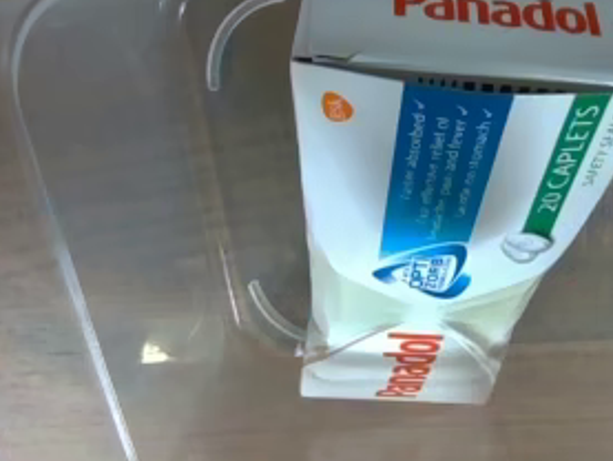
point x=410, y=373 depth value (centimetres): 16.4
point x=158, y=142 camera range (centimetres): 20.1
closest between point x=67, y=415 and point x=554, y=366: point x=554, y=366
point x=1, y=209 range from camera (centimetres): 21.8
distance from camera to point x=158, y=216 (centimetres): 21.0
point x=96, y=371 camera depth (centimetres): 23.6
